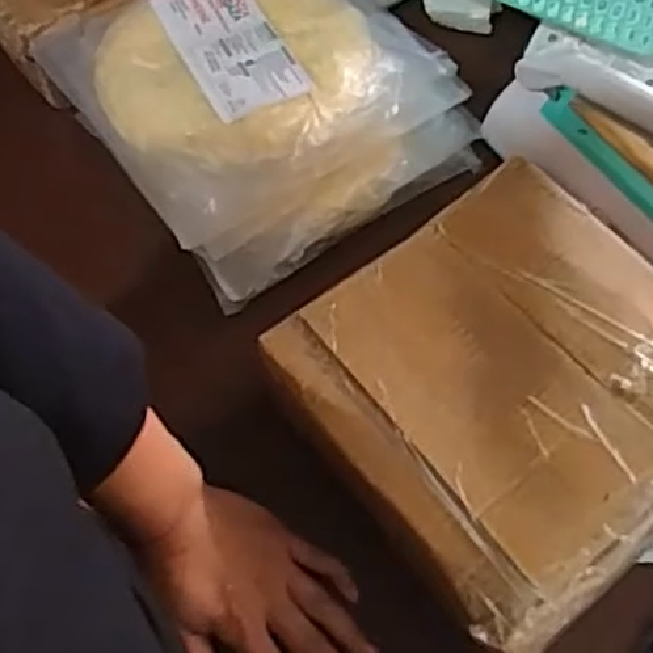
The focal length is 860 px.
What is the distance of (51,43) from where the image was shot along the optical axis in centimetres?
65.4

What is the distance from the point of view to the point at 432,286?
1.856 feet

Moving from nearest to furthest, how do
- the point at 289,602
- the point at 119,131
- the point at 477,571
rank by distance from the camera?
the point at 477,571
the point at 289,602
the point at 119,131

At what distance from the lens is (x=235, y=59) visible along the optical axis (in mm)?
606

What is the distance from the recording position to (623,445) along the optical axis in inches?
19.85

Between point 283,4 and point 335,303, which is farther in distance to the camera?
point 283,4

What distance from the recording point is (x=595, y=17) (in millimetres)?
604

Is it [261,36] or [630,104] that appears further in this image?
[261,36]

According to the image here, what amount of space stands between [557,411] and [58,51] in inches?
17.85

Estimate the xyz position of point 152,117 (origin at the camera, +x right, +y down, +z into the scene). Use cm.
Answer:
(-12.1, -14.8, 58.8)

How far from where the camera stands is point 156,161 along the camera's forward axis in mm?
580

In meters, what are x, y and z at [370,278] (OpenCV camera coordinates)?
(0.029, -0.034, 0.564)

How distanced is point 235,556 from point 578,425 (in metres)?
0.217

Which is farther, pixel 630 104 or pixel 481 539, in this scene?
pixel 630 104

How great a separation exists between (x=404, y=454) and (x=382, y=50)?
298 millimetres

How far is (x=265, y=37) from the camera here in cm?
62.2

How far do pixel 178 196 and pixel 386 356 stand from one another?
0.576 feet

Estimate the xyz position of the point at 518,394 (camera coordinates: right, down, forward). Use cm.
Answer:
(11.5, 3.7, 52.1)

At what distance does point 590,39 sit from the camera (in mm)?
626

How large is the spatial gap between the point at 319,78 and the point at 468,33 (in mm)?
227

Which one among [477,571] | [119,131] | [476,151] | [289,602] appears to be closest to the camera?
[477,571]

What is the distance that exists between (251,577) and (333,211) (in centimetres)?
25.2

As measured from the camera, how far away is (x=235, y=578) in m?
0.537
